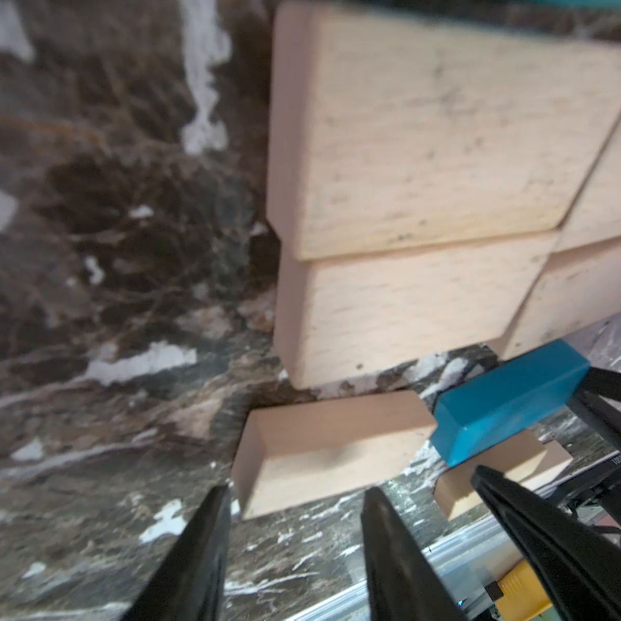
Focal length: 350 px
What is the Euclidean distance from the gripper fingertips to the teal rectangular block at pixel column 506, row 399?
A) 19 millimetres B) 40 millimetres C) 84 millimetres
C)
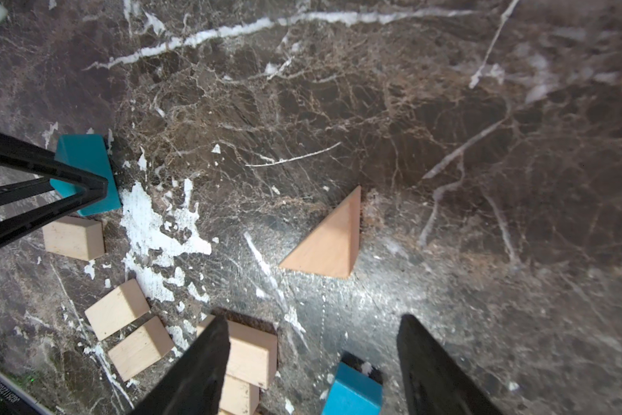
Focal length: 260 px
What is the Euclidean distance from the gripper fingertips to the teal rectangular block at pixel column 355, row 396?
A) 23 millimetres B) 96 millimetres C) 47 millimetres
B)
